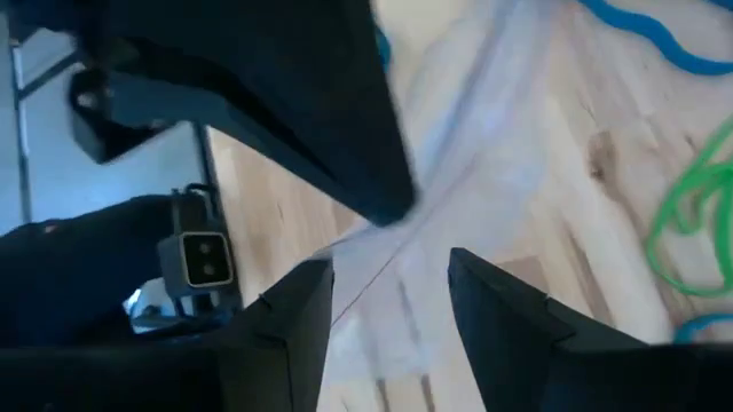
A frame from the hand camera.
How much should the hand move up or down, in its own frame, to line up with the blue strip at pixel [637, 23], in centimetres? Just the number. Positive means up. 8.0
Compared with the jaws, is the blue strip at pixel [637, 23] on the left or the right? right
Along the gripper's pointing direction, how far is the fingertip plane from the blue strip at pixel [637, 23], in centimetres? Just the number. 14.1
